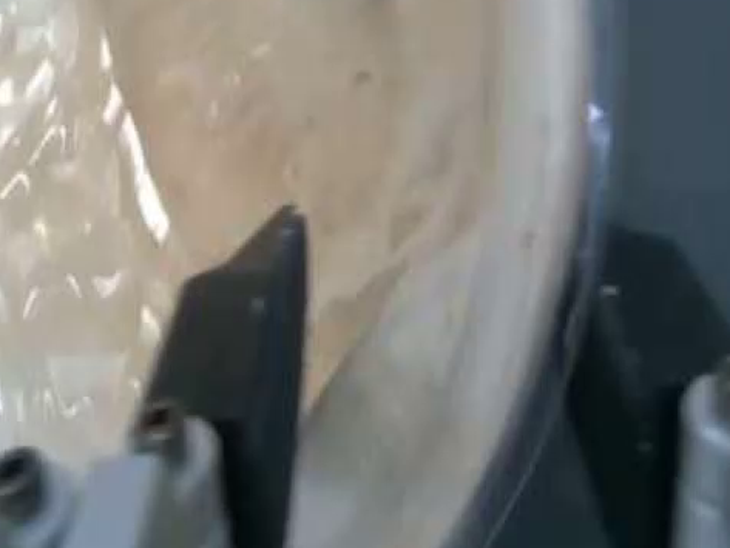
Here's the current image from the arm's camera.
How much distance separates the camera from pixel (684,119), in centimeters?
13.4 centimeters
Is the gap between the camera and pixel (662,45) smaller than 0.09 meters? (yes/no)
no
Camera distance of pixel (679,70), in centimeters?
13.7 centimeters
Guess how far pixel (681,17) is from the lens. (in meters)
0.139 meters
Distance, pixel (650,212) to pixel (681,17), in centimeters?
2.9 centimeters
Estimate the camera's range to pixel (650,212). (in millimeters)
134 millimeters
